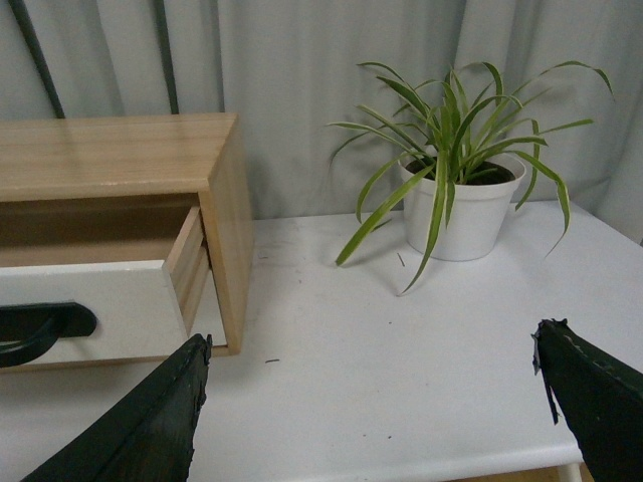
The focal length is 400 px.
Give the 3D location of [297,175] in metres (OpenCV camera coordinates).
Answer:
(-0.041, -0.121, 0.687)

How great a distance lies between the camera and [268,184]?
0.690 meters

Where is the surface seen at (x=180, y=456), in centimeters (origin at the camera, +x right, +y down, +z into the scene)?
(-3.0, 4.5, 8.5)

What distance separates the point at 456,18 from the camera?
586 mm

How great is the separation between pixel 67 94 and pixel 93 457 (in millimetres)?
659

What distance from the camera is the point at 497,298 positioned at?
0.527 m

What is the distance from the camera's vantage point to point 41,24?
0.526 m

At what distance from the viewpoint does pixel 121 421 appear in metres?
0.070

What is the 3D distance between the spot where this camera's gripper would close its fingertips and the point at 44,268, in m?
0.234

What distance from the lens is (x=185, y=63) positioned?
0.570m

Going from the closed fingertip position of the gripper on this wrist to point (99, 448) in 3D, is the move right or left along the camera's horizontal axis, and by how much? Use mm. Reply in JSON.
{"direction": "left", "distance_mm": 44}

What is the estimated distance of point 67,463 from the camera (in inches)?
2.44

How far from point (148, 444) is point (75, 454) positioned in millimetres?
12

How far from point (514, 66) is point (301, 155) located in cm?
36.2

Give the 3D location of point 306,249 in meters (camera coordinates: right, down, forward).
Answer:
(-0.024, 0.006, 0.643)

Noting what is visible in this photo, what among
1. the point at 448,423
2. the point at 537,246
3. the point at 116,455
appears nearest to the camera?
the point at 116,455

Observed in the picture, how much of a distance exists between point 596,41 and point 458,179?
290mm

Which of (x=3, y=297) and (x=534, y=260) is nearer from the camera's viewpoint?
(x=3, y=297)

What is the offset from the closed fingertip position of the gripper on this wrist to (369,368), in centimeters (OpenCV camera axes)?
(4.3, 11.0, 33.4)

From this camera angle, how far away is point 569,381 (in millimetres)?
87

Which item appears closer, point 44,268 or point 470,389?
point 44,268

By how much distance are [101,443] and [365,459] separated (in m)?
0.329

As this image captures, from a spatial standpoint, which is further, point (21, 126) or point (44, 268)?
point (21, 126)

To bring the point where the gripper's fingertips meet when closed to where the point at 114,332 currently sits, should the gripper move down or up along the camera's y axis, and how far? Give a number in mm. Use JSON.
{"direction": "down", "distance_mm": 38}

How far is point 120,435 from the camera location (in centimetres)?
6.7

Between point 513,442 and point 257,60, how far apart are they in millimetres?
565

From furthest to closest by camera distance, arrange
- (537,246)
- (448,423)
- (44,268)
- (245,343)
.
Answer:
(537,246), (245,343), (448,423), (44,268)
